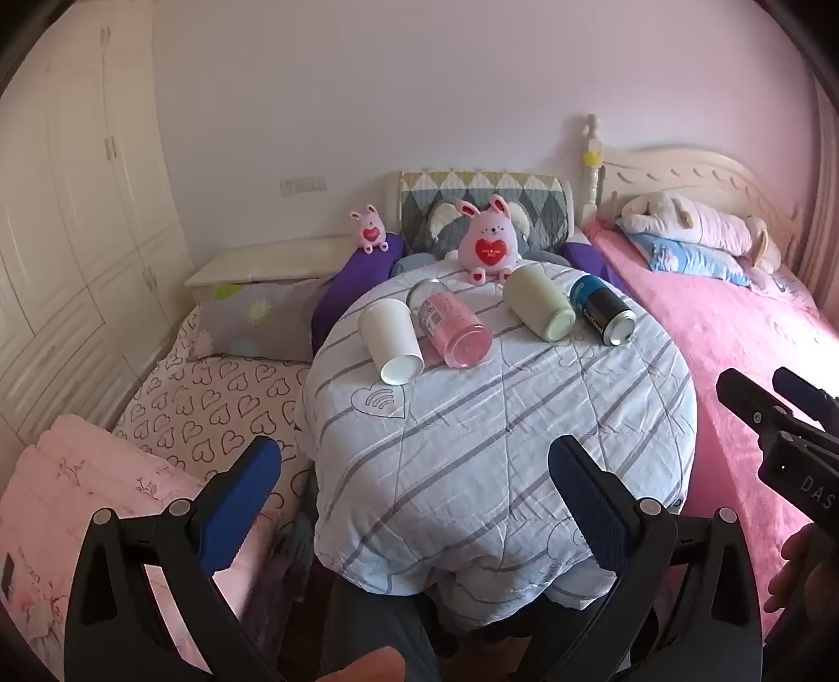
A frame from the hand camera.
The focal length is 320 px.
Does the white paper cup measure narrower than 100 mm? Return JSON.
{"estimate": true}
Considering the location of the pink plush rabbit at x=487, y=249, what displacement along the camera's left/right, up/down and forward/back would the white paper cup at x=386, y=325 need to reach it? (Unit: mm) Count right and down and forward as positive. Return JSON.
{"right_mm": 170, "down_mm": -150, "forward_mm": 170}
